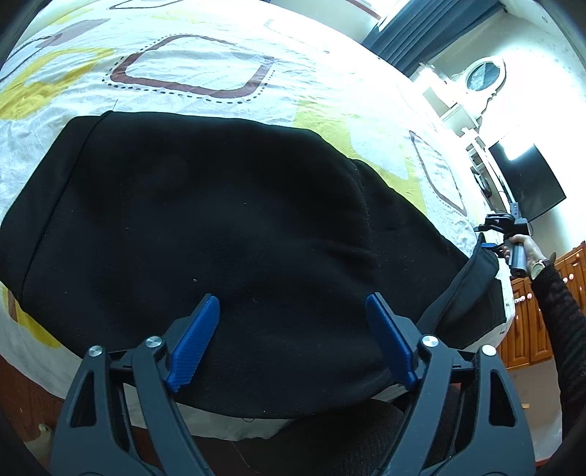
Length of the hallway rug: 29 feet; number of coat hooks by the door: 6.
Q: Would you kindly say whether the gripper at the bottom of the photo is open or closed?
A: The gripper is open.
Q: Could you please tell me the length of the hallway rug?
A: 29 feet
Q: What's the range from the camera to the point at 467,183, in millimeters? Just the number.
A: 622
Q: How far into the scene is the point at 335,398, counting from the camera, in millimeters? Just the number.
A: 116
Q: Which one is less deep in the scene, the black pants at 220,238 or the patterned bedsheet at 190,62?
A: black pants
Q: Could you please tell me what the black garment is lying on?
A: A patterned sheet on the bed
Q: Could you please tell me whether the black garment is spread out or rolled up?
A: Mostly spread out
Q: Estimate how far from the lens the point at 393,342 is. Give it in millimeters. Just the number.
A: 74
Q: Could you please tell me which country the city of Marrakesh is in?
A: Morocco
